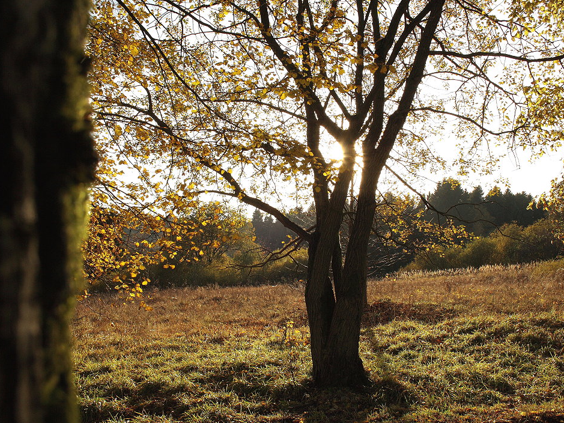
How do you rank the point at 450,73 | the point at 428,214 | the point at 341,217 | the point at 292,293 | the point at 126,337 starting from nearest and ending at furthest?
the point at 341,217 < the point at 450,73 < the point at 126,337 < the point at 292,293 < the point at 428,214

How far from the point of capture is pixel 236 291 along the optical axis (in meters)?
19.1

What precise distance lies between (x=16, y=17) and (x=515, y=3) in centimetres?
797

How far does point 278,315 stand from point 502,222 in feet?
103

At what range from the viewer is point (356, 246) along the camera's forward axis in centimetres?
580

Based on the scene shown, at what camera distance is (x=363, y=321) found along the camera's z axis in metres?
11.1

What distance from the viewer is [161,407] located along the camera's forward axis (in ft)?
17.8

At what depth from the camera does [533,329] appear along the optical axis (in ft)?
26.5

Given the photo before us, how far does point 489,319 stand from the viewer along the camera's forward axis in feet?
30.0

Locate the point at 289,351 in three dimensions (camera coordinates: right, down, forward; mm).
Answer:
(153, 3012, 8088)

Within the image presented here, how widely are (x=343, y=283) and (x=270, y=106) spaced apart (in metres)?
3.16

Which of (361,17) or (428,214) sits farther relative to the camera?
(428,214)

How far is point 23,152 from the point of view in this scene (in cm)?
61

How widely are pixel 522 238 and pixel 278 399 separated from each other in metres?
26.3

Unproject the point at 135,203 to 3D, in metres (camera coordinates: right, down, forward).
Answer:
(-2.03, -0.11, 5.13)

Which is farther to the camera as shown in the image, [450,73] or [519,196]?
[519,196]

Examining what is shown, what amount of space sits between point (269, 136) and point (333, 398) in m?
3.98

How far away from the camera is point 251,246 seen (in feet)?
84.5

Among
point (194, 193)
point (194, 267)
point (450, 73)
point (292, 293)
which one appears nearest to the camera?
point (194, 193)

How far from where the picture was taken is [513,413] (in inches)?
187

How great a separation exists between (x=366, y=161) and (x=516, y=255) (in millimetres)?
24846

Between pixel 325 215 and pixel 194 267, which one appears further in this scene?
pixel 194 267

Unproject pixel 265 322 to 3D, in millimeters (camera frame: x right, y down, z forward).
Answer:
(-533, 3509, 11789)
